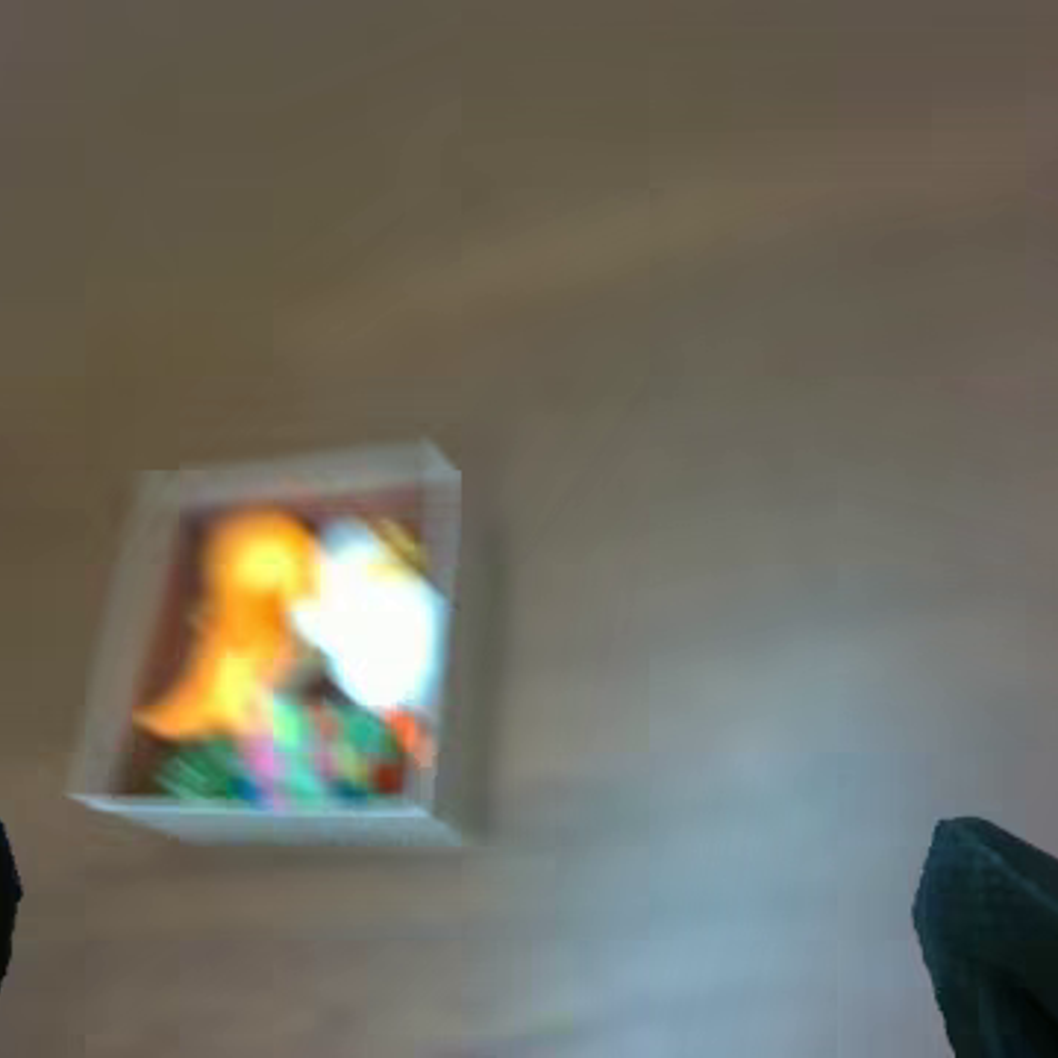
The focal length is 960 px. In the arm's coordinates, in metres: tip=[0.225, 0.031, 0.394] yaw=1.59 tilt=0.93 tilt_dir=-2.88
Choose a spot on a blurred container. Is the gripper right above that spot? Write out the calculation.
Blurred container: at (268, 815)
Where the gripper would land: (715, 973)
Error right in the image ≈ -0.213 m
Error up in the image ≈ 0.072 m
Image right, in the arm's axes = (cos(yaw), sin(yaw)) = (cos(1.59), sin(1.59)) = (-0.019, 1.000)
Image up, in the arm's axes = (-sin(yaw), cos(yaw)) = (-1.000, -0.019)
Move = error right · image right + error up · image up = -0.213 · (-0.019, 1.000) + 0.072 · (-1.000, -0.019) = (-0.068, -0.214) m
Goal = tip + move = (0.225, 0.031) + (-0.068, -0.214) = (0.157, -0.183) m
Length of the move = √((-0.068)² + (-0.214)²) = 0.225 m
Lined up (within 0.02 m)? 0.225 ≥ 0.02, so no
